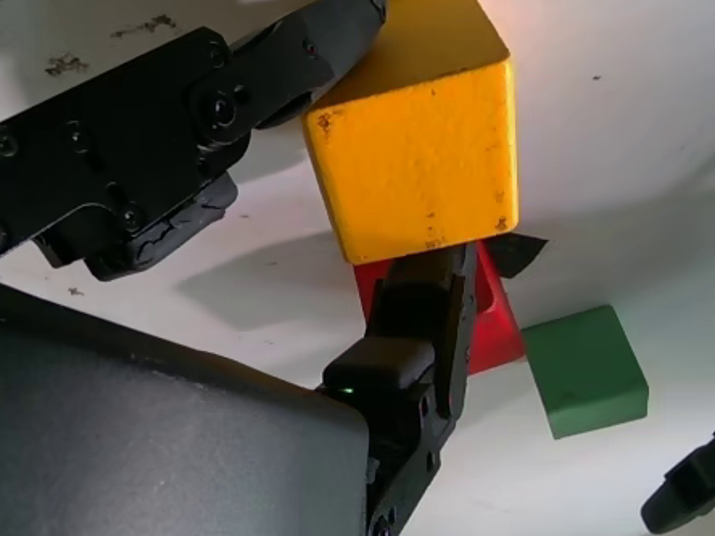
Check if the spot at (168,453) is closer to camera than the spot at (615,515). Return a boolean.
true
How far is the spot at (586,74) from me, looking through this camera, in inches?
7.7 inches
What is the depth value of the spot at (274,10), in inches?
6.2 inches
